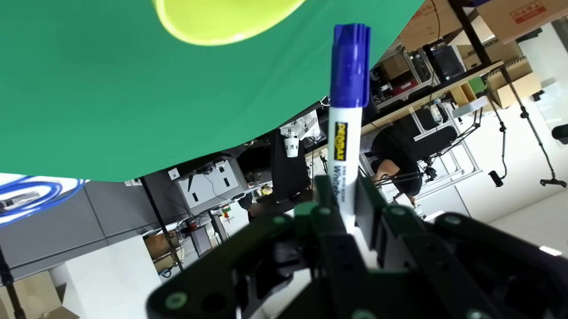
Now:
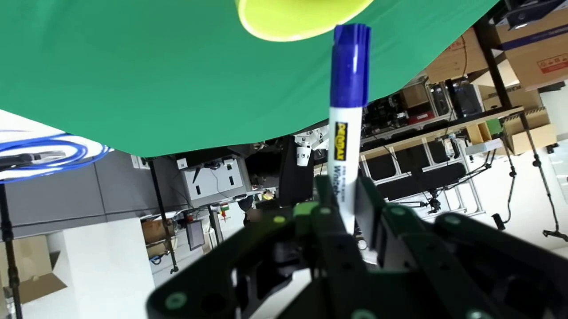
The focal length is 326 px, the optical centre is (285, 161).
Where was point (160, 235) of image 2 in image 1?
[165, 248]
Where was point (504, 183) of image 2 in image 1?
[496, 139]
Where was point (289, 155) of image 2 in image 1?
[277, 148]
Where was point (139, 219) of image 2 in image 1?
[141, 236]
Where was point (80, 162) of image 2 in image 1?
[58, 199]
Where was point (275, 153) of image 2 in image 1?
[265, 147]
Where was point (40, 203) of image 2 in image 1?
[35, 239]
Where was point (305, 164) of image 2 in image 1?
[295, 154]
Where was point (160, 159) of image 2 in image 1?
[150, 175]
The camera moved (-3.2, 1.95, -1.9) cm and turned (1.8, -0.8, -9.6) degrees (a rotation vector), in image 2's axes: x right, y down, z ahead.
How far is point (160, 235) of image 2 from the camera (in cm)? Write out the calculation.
Match in image 1: (165, 248)
Lens distortion: small
Without the rotation = (165, 248) rotated by (-1.8, 0.8, 9.6) degrees = (156, 238)
Disparity in x = 156 - 160 = -4 px, too small to triangulate
Estimated depth ≈ 283.8 cm
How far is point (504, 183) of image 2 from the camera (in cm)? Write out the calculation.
Match in image 1: (496, 139)
Lens distortion: small
Without the rotation = (496, 139) rotated by (-1.8, 0.8, 9.6) degrees = (502, 185)
Disparity in x = 502 - 504 = -2 px, too small to triangulate
Estimated depth ≈ 363.0 cm
